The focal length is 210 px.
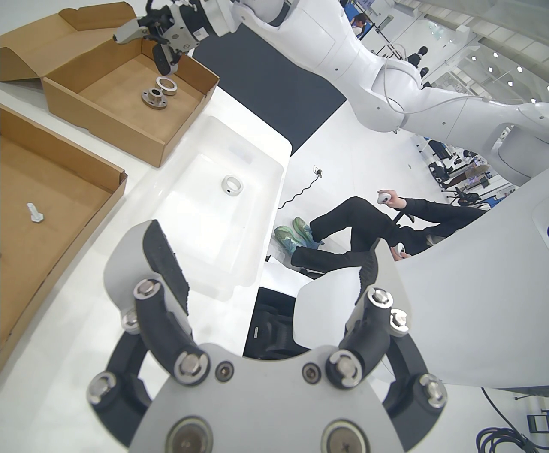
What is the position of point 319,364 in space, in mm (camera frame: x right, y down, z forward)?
(16, 41, 60)

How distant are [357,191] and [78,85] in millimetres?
2671

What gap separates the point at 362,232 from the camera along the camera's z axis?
4.180 feet

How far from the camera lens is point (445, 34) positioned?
4652 millimetres

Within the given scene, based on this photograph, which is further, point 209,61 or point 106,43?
point 209,61

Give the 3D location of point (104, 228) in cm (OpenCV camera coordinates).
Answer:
(-25.7, -0.1, 31.4)

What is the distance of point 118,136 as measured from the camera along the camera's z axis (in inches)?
13.91

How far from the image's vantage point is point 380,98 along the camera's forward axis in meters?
0.36

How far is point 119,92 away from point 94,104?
0.492ft

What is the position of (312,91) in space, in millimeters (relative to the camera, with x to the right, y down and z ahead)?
(228, -693, 1006)

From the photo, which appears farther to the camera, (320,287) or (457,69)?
(457,69)

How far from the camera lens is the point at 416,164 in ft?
16.89

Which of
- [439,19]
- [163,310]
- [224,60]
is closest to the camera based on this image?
[163,310]

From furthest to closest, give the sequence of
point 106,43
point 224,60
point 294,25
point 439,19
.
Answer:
point 439,19 > point 224,60 > point 106,43 > point 294,25

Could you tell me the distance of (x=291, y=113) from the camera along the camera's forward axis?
112.3 centimetres

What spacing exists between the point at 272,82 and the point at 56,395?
1.27 m

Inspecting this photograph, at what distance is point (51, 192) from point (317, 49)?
0.48 metres

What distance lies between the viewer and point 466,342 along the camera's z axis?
254 millimetres

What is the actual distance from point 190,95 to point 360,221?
1096mm

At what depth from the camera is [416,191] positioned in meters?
4.05

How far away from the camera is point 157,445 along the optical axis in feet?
0.15

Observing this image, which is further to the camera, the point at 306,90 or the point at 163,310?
the point at 306,90

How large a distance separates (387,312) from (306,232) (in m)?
1.47
